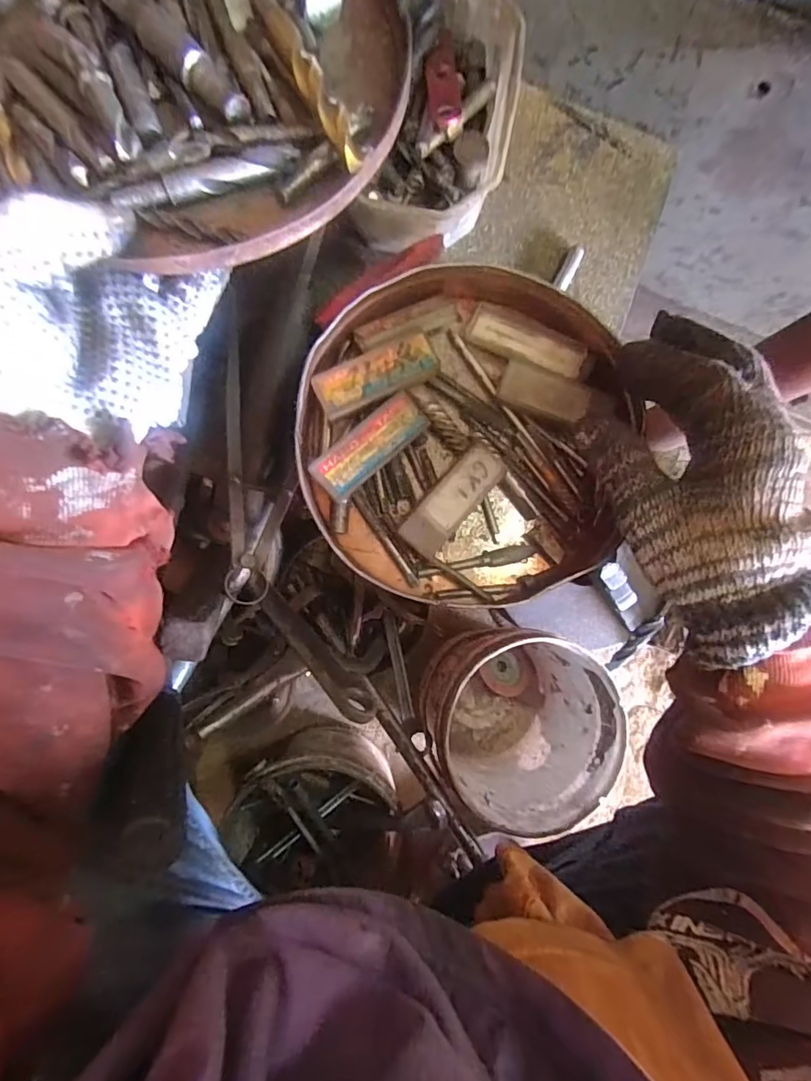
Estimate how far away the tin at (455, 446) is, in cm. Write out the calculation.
Edge pixels: (455, 263), (455, 606)
True size ≈ 21.2 cm
Apparent size = 606 − 263 = 343 px
Focal length ≈ 500 px
Distance = focal length × true size ÷ apparent size = 500 × 21.2 ÷ 343 = 30.9 cm
